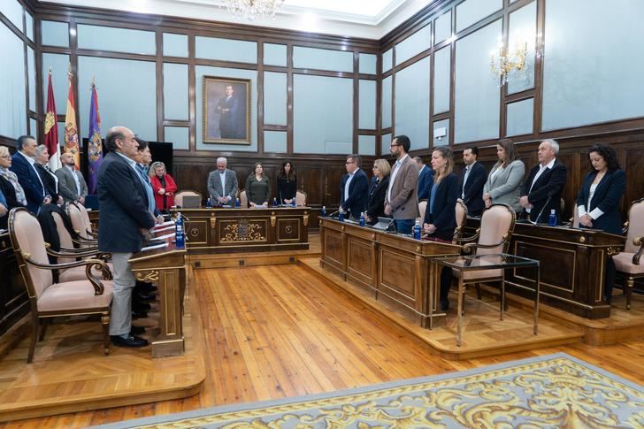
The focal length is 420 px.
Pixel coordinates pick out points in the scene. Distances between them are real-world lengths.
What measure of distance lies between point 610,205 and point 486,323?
4.93ft

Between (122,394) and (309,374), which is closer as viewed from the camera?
(122,394)

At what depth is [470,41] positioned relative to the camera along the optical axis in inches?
258

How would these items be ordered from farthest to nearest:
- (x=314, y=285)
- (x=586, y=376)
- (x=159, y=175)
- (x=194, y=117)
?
(x=194, y=117)
(x=159, y=175)
(x=314, y=285)
(x=586, y=376)

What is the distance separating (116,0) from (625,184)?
827 cm

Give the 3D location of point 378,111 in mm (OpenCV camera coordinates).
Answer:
(1241, -2268, 9391)

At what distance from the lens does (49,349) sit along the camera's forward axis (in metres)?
2.89

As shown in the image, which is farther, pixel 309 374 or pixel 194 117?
pixel 194 117

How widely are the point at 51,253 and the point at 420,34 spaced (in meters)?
7.07

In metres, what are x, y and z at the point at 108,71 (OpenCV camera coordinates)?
(-3.88, -2.60, 7.72)

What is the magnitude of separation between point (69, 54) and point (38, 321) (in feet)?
21.4

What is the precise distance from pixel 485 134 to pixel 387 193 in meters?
2.91

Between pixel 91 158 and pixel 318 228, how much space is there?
4424 millimetres

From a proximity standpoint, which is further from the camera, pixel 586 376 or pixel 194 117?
pixel 194 117

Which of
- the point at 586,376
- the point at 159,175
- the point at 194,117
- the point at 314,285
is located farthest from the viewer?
the point at 194,117

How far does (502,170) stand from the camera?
4.52 m

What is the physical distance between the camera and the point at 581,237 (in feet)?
11.4

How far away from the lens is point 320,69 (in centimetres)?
895

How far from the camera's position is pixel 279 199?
7902 mm

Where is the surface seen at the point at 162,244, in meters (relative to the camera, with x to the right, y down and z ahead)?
(-1.16, 0.22, 3.09)

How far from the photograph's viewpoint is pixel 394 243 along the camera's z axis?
3740 millimetres

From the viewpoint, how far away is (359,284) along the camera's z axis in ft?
14.9

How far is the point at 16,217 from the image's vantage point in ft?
8.75
